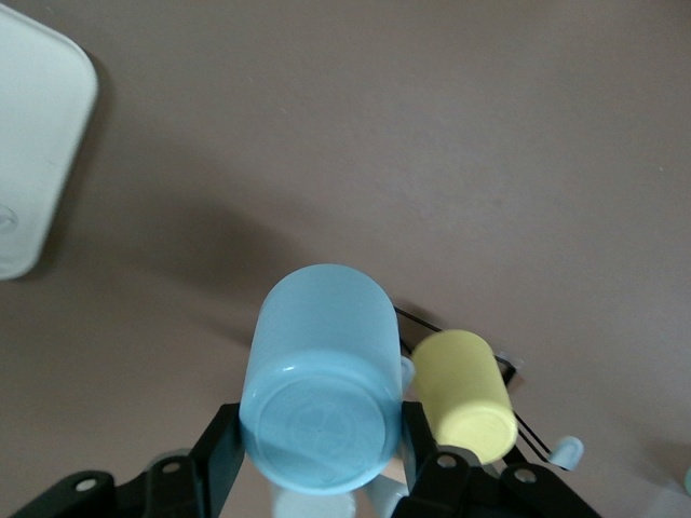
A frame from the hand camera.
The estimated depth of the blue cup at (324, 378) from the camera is 14.1 centimeters.
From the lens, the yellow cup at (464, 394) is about 30.8 centimeters away.
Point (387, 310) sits 20.5 centimeters from the camera.
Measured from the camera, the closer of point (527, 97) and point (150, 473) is point (150, 473).
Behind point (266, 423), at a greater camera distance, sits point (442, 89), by 24.4 centimeters.
